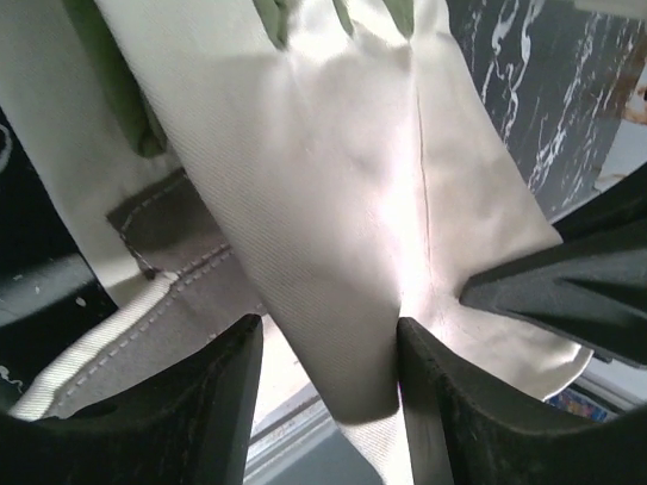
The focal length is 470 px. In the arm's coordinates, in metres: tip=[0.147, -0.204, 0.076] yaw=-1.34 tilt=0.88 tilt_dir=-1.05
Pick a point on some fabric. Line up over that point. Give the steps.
Fabric: pixel (285, 167)
Spot straight below the gripper: (328, 324)
Error right in the image ≈ -0.007 m
Error up in the image ≈ 0.055 m
Image right, in the arm's axes = (cos(yaw), sin(yaw)) = (cos(-1.34), sin(-1.34)) = (0.229, -0.973)
Image up, in the arm's axes = (-sin(yaw), cos(yaw)) = (0.973, 0.229)
Move = error right * image right + error up * image up = -0.007 * (0.229, -0.973) + 0.055 * (0.973, 0.229) = (0.052, 0.019) m
New position = tip + move = (0.147, -0.204) + (0.052, 0.019) = (0.199, -0.185) m
Length of the move = sqrt(0.052^2 + 0.019^2) = 0.055 m
Lined up before moving (within 0.02 m)? 0.055 >= 0.02, so no
